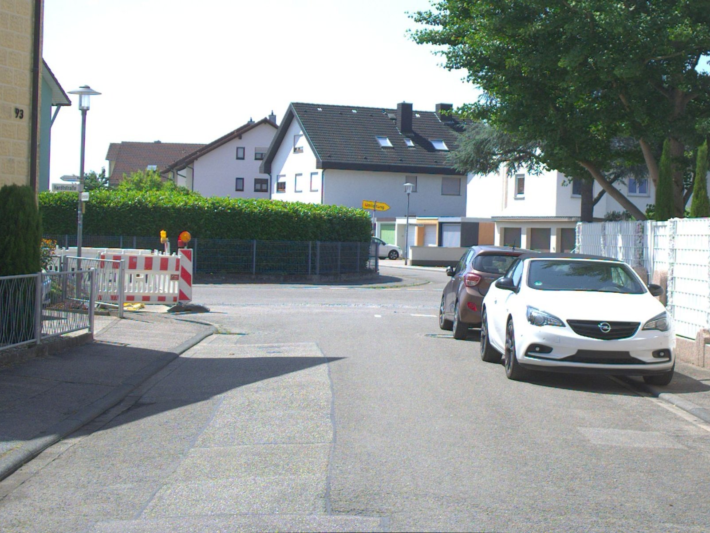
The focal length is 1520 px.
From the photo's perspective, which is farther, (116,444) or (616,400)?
(616,400)

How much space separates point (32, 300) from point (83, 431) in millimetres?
7176

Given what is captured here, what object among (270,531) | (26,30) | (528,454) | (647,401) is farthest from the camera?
(26,30)

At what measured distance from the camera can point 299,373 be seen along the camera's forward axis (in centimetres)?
1704

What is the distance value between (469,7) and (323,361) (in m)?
12.5

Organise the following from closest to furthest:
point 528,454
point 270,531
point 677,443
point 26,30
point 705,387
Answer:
1. point 270,531
2. point 528,454
3. point 677,443
4. point 705,387
5. point 26,30

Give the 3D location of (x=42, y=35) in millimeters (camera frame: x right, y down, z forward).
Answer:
(-4253, -3124, 20737)

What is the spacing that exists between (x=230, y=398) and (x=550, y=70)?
539 inches

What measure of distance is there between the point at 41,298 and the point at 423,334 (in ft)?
24.2

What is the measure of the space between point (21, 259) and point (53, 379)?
407 cm

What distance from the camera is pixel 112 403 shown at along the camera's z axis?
14083mm

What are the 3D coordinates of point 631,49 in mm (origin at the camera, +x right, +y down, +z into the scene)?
(4645, -3615, 25454)

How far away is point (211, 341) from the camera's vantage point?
22.6 m

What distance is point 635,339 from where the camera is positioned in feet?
53.9

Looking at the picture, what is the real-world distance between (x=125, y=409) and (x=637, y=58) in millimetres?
13952

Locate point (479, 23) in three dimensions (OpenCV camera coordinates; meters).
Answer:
(2.34, -4.55, 28.61)

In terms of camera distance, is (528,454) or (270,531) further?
(528,454)

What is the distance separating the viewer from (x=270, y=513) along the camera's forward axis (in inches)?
327

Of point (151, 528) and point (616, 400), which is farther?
point (616, 400)

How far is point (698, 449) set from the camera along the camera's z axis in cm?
1184

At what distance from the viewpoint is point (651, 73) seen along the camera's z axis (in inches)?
994

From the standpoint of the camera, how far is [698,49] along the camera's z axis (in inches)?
1072

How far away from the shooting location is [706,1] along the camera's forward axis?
24.3 m
